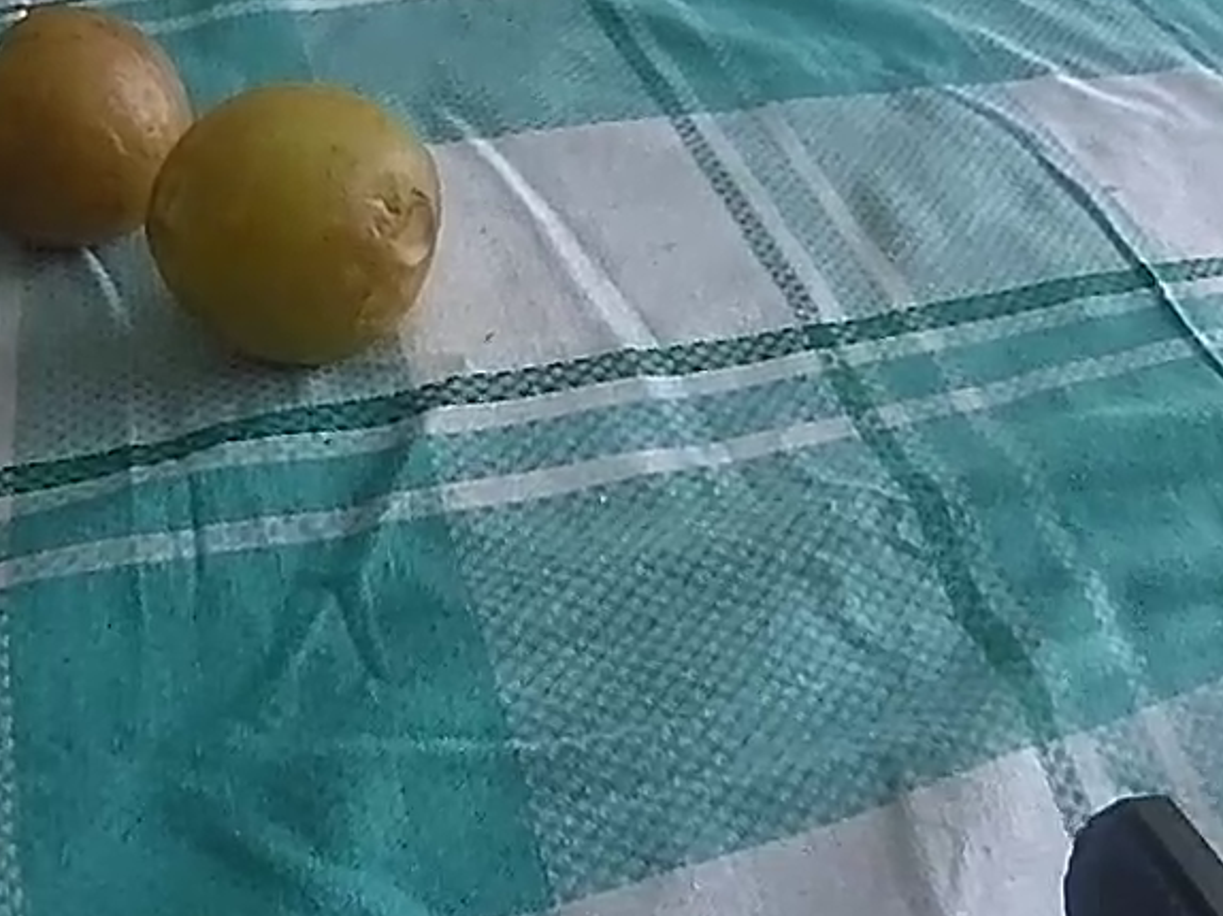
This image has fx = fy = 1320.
To get the fruit group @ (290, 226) more centred, should the arm rotate the camera a bit left?
Yes.

If the goal is to get the fruit group farther from the photo's vertical midline, should I tap its right or left side?
Right.

